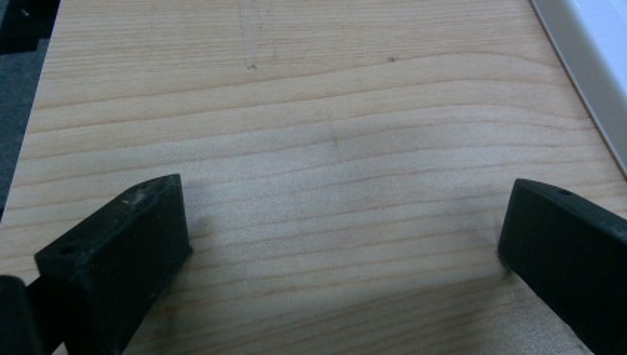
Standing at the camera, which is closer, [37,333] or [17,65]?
[37,333]

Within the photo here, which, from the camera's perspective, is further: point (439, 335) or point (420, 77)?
point (420, 77)

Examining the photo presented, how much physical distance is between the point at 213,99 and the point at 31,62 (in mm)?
1043

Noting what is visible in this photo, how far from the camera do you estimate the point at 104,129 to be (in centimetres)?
11.3

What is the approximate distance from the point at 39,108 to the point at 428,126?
0.14 metres

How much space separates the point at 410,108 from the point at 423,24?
0.04 m

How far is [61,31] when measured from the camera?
0.13 meters

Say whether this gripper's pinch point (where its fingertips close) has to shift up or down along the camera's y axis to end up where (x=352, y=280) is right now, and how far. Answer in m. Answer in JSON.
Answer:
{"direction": "down", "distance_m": 0.022}

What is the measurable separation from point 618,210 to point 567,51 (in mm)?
68

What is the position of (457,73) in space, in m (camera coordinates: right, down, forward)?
(0.056, -0.041, 0.124)

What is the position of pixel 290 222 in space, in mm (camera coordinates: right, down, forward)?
(-7, 14, 99)

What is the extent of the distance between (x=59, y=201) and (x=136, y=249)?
59 mm

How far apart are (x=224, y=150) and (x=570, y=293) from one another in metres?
0.10

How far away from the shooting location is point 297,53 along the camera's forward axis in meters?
0.13

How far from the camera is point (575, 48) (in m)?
0.13

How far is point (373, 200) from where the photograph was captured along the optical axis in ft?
0.34

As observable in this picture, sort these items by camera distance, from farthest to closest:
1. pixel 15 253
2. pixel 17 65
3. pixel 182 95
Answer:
pixel 17 65 > pixel 182 95 > pixel 15 253

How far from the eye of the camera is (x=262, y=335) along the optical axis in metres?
0.09

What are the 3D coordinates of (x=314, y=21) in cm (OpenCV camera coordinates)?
(0.0, -6.6, 13.6)

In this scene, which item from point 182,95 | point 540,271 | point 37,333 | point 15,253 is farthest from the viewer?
point 182,95

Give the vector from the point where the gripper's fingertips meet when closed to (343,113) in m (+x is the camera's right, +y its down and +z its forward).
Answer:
(0.001, -0.031, 0.003)

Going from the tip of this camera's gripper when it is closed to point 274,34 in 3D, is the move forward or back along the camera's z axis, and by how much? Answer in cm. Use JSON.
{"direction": "forward", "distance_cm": 1.9}

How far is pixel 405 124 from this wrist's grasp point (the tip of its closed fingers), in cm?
3.5

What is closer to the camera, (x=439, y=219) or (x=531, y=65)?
(x=439, y=219)

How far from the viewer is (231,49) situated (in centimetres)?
12.9

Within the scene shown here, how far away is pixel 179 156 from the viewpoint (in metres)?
0.11

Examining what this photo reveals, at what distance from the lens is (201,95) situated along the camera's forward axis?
119mm
